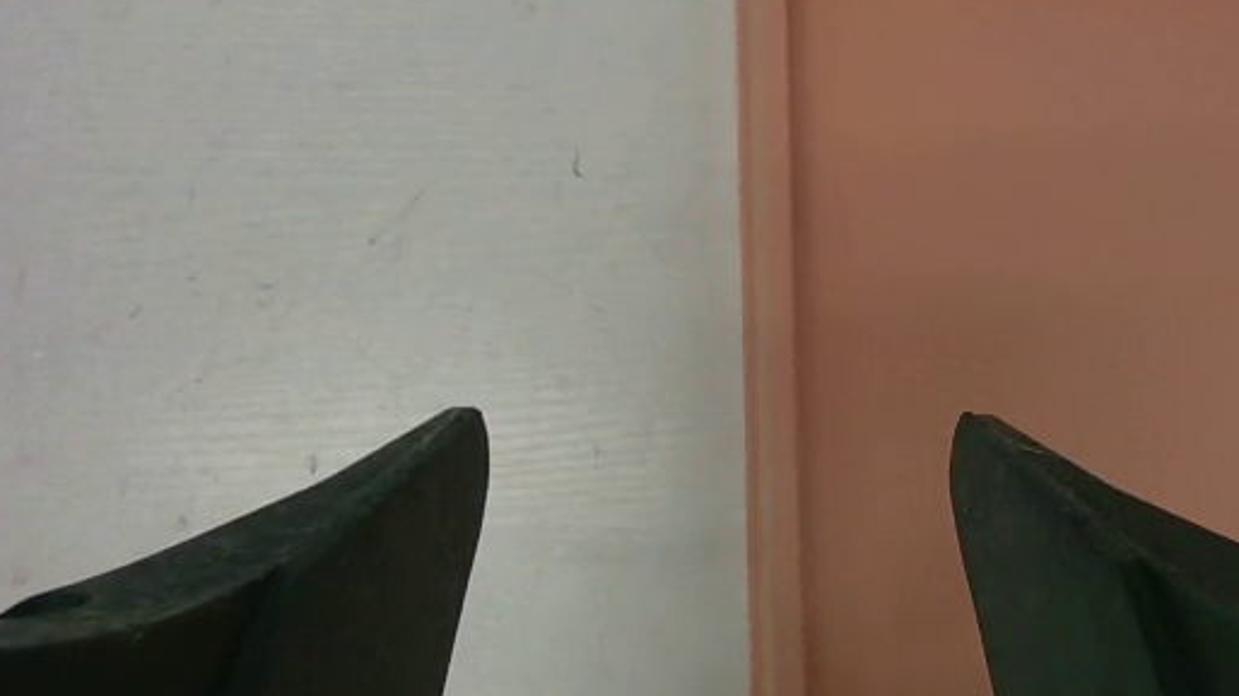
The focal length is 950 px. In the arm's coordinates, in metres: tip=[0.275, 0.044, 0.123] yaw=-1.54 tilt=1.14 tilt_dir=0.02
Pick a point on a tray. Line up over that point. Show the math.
Tray: pixel (1131, 177)
Going straight down, the gripper lands at: (706, 495)
Gap right in the picture ≈ 0.128 m
Gap up in the picture ≈ 0.096 m
Picture right, in the arm's axes = (cos(yaw), sin(yaw)) = (cos(-1.54), sin(-1.54)) = (0.031, -1.000)
Picture up, in the arm's axes = (-sin(yaw), cos(yaw)) = (1.000, 0.031)
Move = gap right × picture right + gap up × picture up = 0.128 × (0.031, -1.000) + 0.096 × (1.000, 0.031) = (0.100, -0.125) m
New position = tip + move = (0.275, 0.044) + (0.100, -0.125) = (0.375, -0.081) m
Length of the move = √(0.100² + (-0.125)²) = 0.160 m
Lined up to begin with (within 0.02 m)? 0.160 ≥ 0.02, so no
